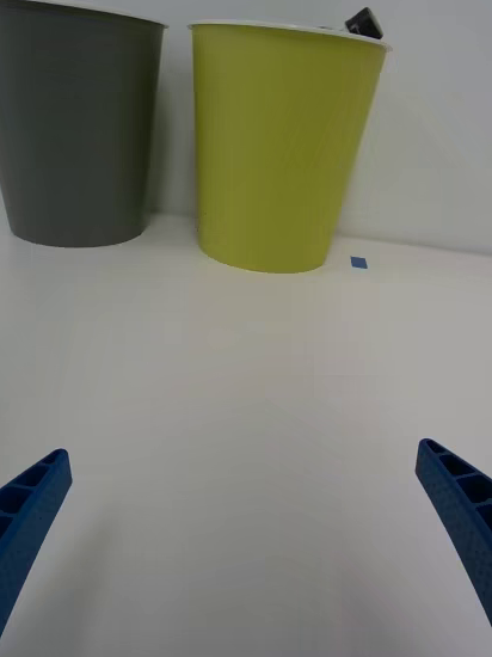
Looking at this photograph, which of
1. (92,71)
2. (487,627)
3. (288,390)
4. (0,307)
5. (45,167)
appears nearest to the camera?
(487,627)

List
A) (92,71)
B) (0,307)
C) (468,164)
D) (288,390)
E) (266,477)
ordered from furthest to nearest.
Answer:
(468,164)
(92,71)
(0,307)
(288,390)
(266,477)

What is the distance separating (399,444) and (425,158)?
1.508 ft

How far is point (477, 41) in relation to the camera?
0.536 meters

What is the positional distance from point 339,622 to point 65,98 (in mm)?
466

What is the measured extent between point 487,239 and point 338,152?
0.323 m

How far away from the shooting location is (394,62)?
1.819 ft

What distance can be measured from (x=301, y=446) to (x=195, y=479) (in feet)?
0.221

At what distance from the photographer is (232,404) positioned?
0.995 ft

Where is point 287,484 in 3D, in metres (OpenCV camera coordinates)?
(0.022, 0.083, 0.249)

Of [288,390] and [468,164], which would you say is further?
[468,164]

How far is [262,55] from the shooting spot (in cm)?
39.9

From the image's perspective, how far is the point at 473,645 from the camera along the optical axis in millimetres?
186

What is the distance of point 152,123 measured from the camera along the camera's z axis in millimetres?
529

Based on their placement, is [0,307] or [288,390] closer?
[288,390]

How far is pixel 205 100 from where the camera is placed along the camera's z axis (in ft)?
1.489

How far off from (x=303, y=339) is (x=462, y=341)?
149mm

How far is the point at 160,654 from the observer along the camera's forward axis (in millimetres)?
171

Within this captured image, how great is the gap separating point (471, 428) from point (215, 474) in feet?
0.572

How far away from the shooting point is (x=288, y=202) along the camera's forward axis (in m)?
0.472

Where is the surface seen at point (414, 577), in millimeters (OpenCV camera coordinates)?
(75, 111, 209)

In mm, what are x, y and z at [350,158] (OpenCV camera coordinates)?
(109, -178, 485)

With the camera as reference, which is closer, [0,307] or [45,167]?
[0,307]
